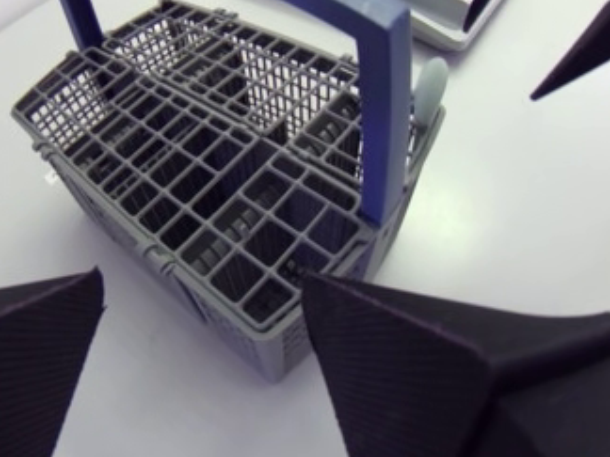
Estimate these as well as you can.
depth of the spot at pixel 497,160
I need it in centimeters. Number only.
Answer:
34.0
distance from the spot at pixel 16,230 to the spot at pixel 153,138 (centimeters)? Number only.
Answer:
20.5
What depth does the camera see the spot at pixel 189,363 at (centimeters)? Number only.
Answer:
25.7
